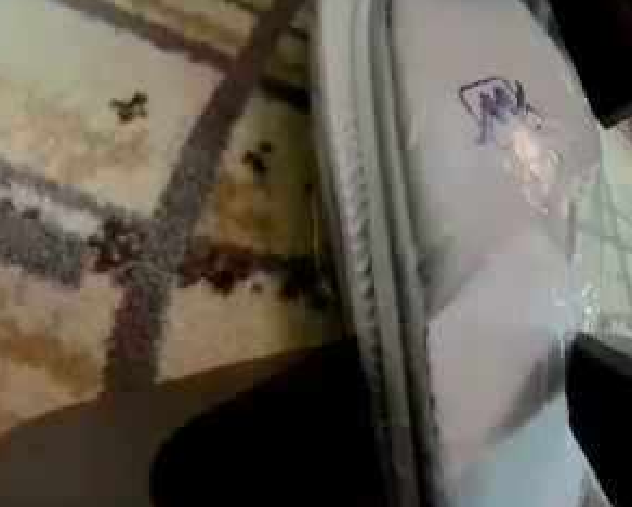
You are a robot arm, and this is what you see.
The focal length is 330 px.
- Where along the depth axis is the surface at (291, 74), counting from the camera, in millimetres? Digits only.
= 144
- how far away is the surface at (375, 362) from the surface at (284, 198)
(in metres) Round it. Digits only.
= 0.07
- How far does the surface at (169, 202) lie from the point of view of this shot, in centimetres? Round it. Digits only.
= 12
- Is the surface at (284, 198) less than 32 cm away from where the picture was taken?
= Yep
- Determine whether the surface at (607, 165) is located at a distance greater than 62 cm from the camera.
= Nope
